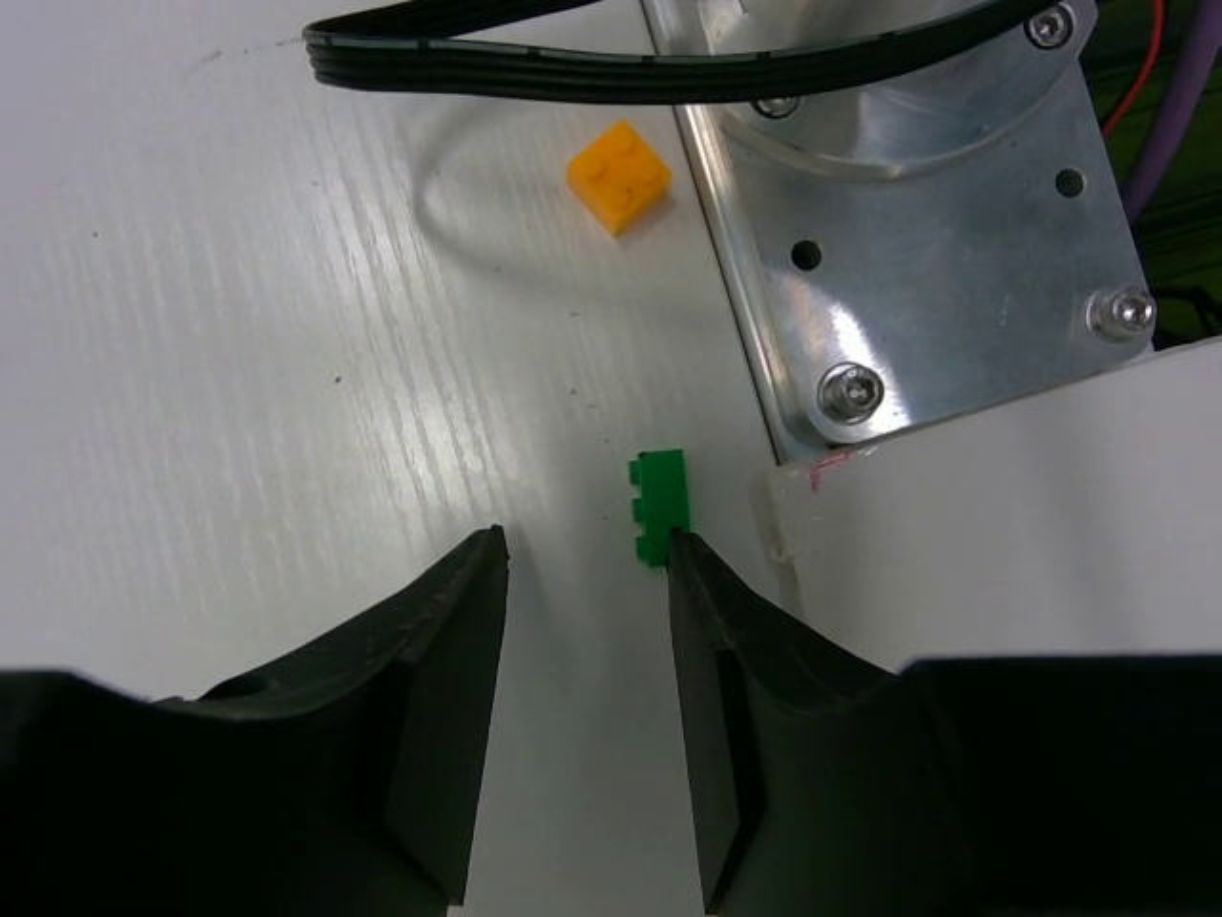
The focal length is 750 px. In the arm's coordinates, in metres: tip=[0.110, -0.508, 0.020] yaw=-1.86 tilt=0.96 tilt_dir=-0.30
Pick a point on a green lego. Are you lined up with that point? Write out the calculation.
Green lego: pixel (659, 505)
Where the gripper would land, going straight down: (585, 550)
Offset right in the picture ≈ 0.015 m
Offset up in the picture ≈ 0.009 m
Picture right, in the arm's axes = (cos(yaw), sin(yaw)) = (cos(-1.86), sin(-1.86)) = (-0.285, -0.958)
Picture up, in the arm's axes = (-sin(yaw), cos(yaw)) = (0.958, -0.285)
Move = offset right * picture right + offset up * picture up = 0.015 * (-0.285, -0.958) + 0.009 * (0.958, -0.285) = (0.004, -0.017) m
Target = tip + move = (0.110, -0.508) + (0.004, -0.017) = (0.114, -0.525) m
Length of the move = sqrt(0.004^2 + (-0.017)^2) = 0.017 m
Lined up (within 0.02 m)? 0.017 < 0.02, so yes
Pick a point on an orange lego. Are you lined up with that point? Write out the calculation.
Orange lego: pixel (621, 176)
Where the gripper would land, going straight down: (585, 550)
Offset right in the picture ≈ 0.008 m
Offset up in the picture ≈ 0.076 m
Picture right, in the arm's axes = (cos(yaw), sin(yaw)) = (cos(-1.86), sin(-1.86)) = (-0.285, -0.958)
Picture up, in the arm's axes = (-sin(yaw), cos(yaw)) = (0.958, -0.285)
Move = offset right * picture right + offset up * picture up = 0.008 * (-0.285, -0.958) + 0.076 * (0.958, -0.285) = (0.071, -0.029) m
Target = tip + move = (0.110, -0.508) + (0.071, -0.029) = (0.181, -0.537) m
Length of the move = sqrt(0.071^2 + (-0.029)^2) = 0.077 m
Lined up (within 0.02 m)? 0.077 >= 0.02, so no
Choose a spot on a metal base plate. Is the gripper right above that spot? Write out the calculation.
Metal base plate: pixel (917, 251)
Where the gripper would land, going straight down: (585, 550)
Offset right in the picture ≈ 0.068 m
Offset up in the picture ≈ 0.061 m
Picture right, in the arm's axes = (cos(yaw), sin(yaw)) = (cos(-1.86), sin(-1.86)) = (-0.285, -0.958)
Picture up, in the arm's axes = (-sin(yaw), cos(yaw)) = (0.958, -0.285)
Move = offset right * picture right + offset up * picture up = 0.068 * (-0.285, -0.958) + 0.061 * (0.958, -0.285) = (0.039, -0.083) m
Target = tip + move = (0.110, -0.508) + (0.039, -0.083) = (0.149, -0.591) m
Length of the move = sqrt(0.039^2 + (-0.083)^2) = 0.092 m
Lined up (within 0.02 m)? 0.092 >= 0.02, so no
